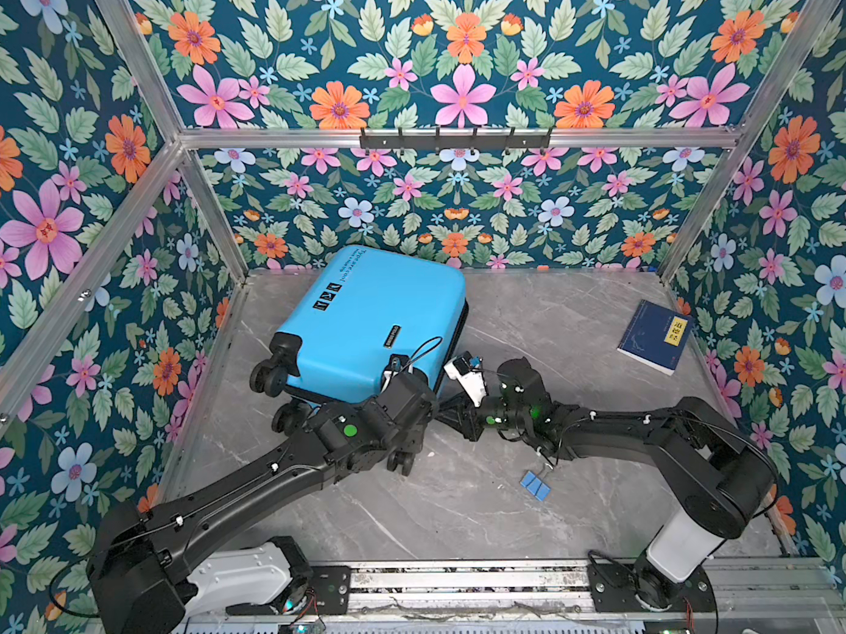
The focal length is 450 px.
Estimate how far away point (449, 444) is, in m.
0.917
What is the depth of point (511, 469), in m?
0.889
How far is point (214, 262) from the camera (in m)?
1.146
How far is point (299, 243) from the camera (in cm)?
118.8
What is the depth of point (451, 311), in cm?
88.7
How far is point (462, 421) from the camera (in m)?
0.790
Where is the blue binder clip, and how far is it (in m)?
(529, 481), 0.854 m
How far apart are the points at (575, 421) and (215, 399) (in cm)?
76.1
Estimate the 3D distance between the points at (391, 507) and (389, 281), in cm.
44.1
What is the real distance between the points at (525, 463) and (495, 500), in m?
0.096
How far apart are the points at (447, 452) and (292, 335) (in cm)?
38.8
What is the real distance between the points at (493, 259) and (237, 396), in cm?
72.7
